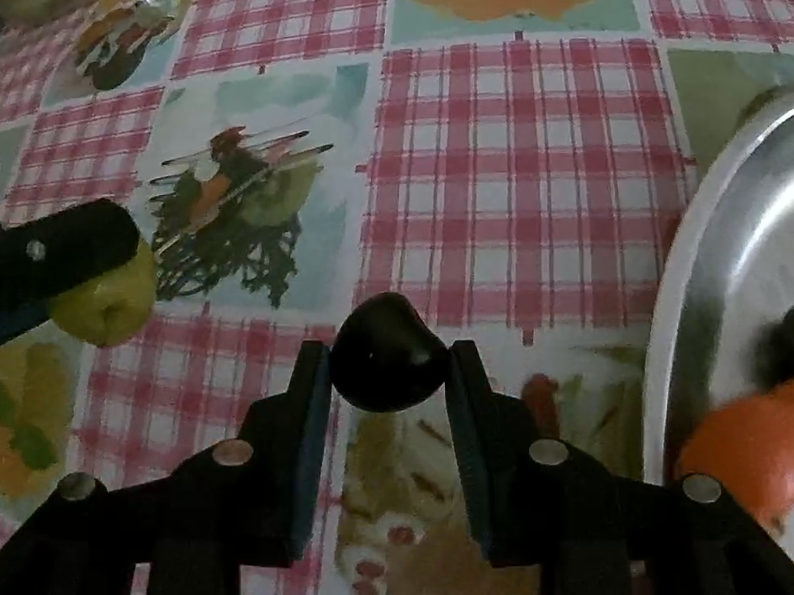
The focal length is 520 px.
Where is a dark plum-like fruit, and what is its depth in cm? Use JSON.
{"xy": [385, 353], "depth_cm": 11.2}
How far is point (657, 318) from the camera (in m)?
0.12
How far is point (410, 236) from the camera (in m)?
0.18
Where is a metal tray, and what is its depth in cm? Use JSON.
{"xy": [705, 235], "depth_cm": 12.7}
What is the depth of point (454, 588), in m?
0.13
